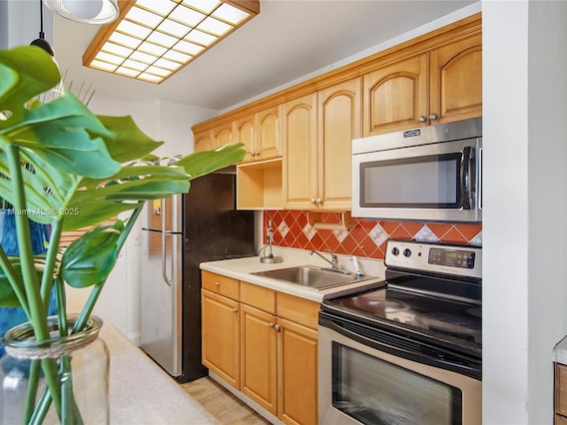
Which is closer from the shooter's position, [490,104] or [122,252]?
[490,104]

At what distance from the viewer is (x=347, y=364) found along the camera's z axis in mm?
1651

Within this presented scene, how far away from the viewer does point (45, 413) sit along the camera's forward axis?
13.4 inches

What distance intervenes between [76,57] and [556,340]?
9.99 feet

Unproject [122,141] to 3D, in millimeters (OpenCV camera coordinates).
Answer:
(-130, -57, 269)

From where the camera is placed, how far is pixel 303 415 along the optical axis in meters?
1.92

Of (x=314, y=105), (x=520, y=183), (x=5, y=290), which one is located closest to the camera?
(x=5, y=290)

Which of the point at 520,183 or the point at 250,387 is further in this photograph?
the point at 250,387

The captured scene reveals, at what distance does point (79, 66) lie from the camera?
2.49 meters

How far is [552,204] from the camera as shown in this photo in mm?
1148

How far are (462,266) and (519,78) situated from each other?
1.03 metres

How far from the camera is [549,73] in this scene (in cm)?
112

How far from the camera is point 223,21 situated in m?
1.82

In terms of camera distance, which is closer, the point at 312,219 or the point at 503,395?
the point at 503,395

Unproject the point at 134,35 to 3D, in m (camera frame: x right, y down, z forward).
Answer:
(-0.86, -1.02, 1.94)

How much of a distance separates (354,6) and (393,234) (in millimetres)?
1329

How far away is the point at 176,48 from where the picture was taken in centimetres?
214

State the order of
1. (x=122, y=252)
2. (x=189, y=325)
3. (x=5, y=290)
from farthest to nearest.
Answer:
(x=122, y=252) → (x=189, y=325) → (x=5, y=290)

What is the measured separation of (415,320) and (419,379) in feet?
0.74

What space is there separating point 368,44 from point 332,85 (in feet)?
1.30

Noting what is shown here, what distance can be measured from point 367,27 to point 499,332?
5.83 ft

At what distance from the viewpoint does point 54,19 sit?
5.89ft

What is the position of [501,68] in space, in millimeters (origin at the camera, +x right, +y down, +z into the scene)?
(633, -419, 1017)
